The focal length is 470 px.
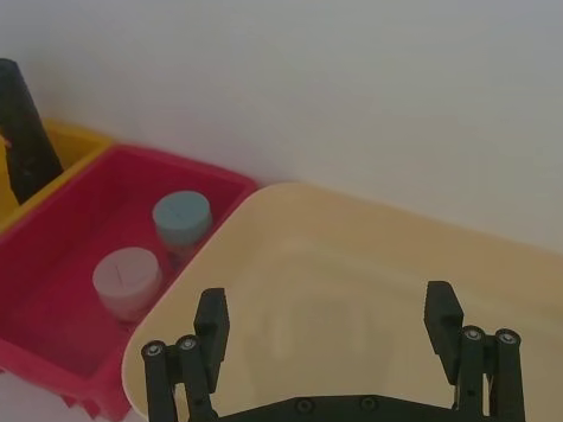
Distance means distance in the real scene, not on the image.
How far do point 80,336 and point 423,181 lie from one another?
0.330m

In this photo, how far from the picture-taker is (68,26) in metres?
0.461

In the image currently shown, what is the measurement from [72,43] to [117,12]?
0.266 feet

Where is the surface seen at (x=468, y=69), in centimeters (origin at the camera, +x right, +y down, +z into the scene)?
(13.0, -9.8, 31.5)

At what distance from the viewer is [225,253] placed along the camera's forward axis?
41.8 centimetres

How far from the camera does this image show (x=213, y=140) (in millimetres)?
472

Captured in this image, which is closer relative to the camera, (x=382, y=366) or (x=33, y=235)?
(x=382, y=366)

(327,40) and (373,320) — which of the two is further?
(373,320)

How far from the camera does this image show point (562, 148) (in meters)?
0.320

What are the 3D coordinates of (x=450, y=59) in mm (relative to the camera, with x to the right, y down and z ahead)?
(118, -105, 316)

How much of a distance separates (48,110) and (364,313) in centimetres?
43.4

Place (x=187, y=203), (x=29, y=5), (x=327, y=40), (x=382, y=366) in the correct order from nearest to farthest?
(x=327, y=40), (x=382, y=366), (x=187, y=203), (x=29, y=5)

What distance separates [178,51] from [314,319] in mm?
271

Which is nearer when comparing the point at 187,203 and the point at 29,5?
the point at 187,203

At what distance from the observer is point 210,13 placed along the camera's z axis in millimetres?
380

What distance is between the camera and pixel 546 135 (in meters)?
0.320

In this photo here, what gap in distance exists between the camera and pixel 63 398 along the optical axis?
366 mm

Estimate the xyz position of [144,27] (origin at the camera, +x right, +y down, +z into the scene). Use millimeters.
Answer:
(-122, -163, 421)

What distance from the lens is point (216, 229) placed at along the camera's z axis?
41.8 centimetres

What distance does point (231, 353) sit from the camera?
405 millimetres

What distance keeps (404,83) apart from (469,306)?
8.46 inches

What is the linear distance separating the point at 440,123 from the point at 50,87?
0.428 meters

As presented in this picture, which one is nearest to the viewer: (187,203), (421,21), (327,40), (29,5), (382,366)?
(421,21)
